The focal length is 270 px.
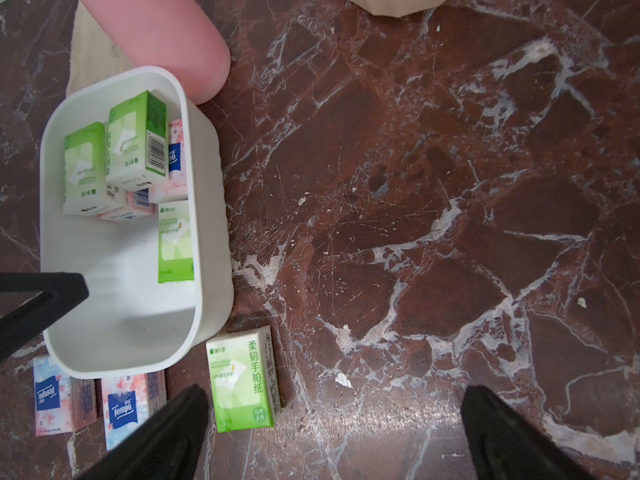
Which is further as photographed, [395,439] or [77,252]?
[77,252]

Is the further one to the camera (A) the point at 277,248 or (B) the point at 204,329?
(A) the point at 277,248

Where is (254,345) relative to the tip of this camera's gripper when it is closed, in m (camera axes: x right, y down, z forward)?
(-0.062, 0.034, 0.140)

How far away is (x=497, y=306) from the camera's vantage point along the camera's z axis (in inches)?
8.37

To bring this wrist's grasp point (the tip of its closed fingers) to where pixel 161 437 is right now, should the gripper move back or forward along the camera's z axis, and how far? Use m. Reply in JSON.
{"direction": "back", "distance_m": 0.022}

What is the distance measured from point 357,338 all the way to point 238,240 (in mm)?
149

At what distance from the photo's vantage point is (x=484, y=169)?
0.740ft

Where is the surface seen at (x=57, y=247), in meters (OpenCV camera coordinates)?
(-0.248, 0.007, 0.269)

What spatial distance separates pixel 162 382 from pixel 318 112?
0.30 m

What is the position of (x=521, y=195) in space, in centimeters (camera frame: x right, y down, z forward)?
(16.8, -3.4, 21.6)

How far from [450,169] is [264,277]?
7.79 inches

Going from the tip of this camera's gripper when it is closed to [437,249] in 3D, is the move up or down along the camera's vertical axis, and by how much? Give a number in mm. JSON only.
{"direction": "up", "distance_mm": 44}

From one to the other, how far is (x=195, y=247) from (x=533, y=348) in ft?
0.91

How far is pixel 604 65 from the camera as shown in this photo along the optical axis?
0.21m

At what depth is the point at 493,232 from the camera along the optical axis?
0.22 meters

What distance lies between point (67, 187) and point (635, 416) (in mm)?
505

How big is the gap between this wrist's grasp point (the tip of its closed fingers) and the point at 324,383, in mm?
164

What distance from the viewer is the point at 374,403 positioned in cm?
23.0

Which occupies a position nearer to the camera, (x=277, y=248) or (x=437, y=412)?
(x=437, y=412)

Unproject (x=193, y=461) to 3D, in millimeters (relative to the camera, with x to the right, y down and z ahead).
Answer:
(-40, 65, 87)

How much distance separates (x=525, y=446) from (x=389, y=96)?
10.24 inches

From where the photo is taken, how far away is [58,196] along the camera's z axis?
277 millimetres

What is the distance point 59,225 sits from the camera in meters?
0.27

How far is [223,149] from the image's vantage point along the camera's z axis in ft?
0.98

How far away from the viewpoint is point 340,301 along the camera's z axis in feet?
0.81
